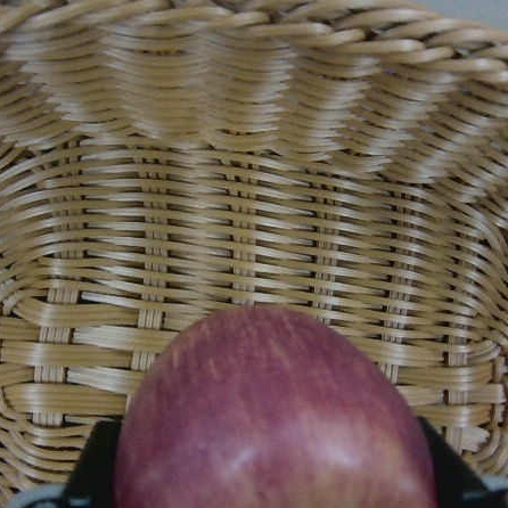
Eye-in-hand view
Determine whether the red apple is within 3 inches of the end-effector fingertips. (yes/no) Yes.
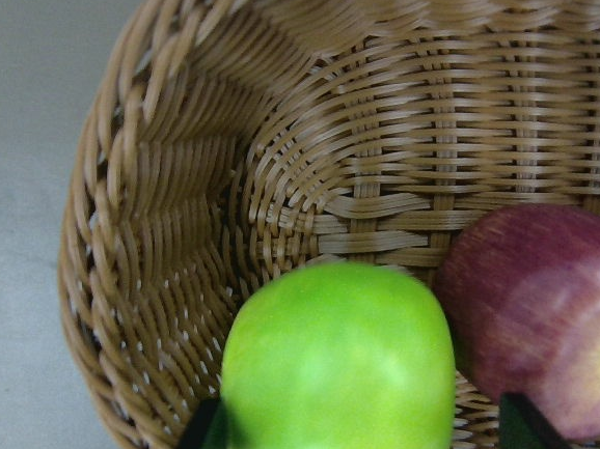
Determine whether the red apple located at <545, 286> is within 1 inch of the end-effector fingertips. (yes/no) No.
